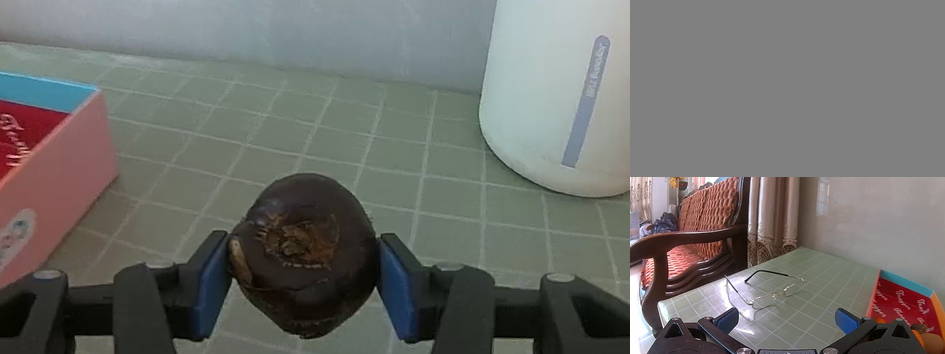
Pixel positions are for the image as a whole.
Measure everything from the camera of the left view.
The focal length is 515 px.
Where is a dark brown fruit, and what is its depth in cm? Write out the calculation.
Location: (307, 255)
Endpoints: (254, 306), (359, 201)
Apparent size = √((359 - 254)² + (306 - 201)²) = 148 px
Real size ≈ 3.4 cm
Distance = focal length · real size / apparent size = 515 · 3.4 / 148 = 11.8 cm
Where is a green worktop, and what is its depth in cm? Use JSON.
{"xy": [317, 124], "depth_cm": 35.9}
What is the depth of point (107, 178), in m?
0.297
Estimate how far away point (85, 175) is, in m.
0.275
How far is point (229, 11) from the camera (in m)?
0.455
